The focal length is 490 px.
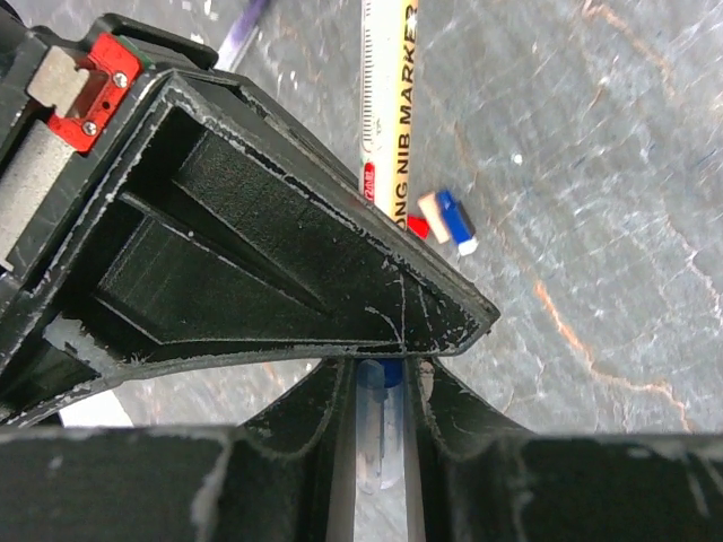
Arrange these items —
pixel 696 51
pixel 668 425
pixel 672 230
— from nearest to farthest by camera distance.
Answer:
pixel 696 51 < pixel 672 230 < pixel 668 425

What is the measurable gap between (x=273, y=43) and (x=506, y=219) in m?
0.183

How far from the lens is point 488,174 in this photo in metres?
0.286

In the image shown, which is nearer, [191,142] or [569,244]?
[191,142]

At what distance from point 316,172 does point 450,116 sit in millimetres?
205

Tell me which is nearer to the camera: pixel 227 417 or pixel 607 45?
pixel 607 45

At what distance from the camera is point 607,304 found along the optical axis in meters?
0.289

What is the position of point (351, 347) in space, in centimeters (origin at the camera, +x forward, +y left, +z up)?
(11.2, 0.2, -1.7)

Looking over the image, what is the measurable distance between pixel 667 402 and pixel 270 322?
296 mm

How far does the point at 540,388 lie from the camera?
1.108 ft

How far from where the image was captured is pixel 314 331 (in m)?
0.111

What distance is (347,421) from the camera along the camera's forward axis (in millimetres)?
89

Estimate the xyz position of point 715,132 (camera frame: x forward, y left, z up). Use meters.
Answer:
(0.227, -0.172, 0.067)

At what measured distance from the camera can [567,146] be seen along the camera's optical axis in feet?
0.853

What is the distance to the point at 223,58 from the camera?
1.081 ft

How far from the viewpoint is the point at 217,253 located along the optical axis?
0.103m

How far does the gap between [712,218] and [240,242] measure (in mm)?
251

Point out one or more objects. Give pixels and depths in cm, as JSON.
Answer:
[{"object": "white marker", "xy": [388, 102], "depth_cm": 10.4}, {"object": "loose blue cap", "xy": [452, 219], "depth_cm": 29.7}]
